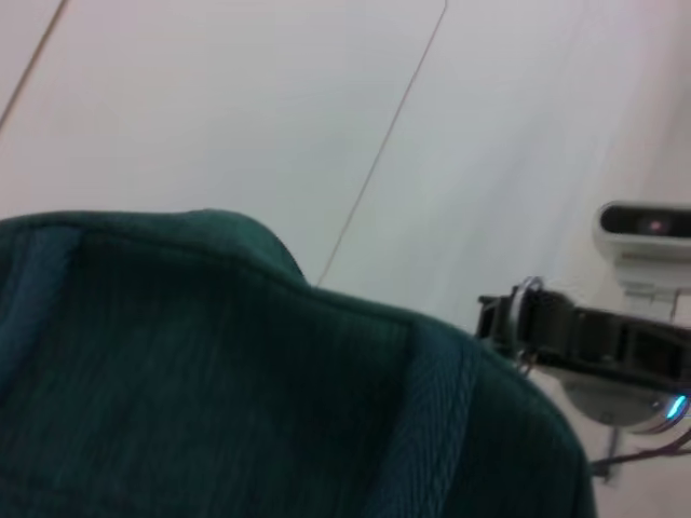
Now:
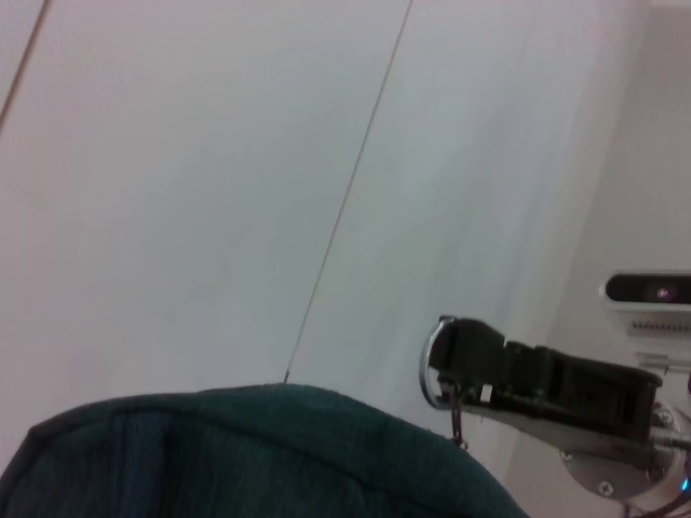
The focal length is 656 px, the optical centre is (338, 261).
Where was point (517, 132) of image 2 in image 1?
[546, 150]
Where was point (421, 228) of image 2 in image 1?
[438, 228]
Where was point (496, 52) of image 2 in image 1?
[530, 66]
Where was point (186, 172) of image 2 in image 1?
[209, 127]
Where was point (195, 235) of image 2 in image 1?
[212, 191]
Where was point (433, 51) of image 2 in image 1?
[467, 53]
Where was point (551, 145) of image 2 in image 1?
[580, 169]
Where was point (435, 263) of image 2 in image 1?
[449, 267]
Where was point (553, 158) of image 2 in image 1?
[581, 183]
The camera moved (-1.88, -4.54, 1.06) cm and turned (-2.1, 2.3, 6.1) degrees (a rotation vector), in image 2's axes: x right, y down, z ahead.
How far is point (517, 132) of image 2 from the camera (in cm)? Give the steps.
In image 1: (546, 150)
Lens distortion: small
Corrected for the turn = (546, 150) rotated by (2.1, -2.3, -6.1) degrees = (505, 106)
Disparity in y = 106 - 132 = -26 px
Pixels from centre = 106 - 261 = -155 px
Depth = (focal length · move down - pixels from centre · move ahead) / disparity = (656 · (-4.54) - (-155) · 1.06) / (-26) = (-2978.24 - (-164.3)) / (-26) = -2813.94 / (-26) = 108.2 cm
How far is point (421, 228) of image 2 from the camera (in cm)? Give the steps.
In image 1: (438, 228)
Lens distortion: small
Corrected for the turn = (438, 228) rotated by (2.1, -2.3, -6.1) degrees = (406, 195)
Disparity in y = 195 - 228 = -33 px
Pixels from centre = 195 - 261 = -66 px
Depth = (focal length · move down - pixels from centre · move ahead) / disparity = (656 · (-4.54) - (-66) · 1.06) / (-33) = (-2978.24 - (-69.96)) / (-33) = -2908.28 / (-33) = 88.1 cm
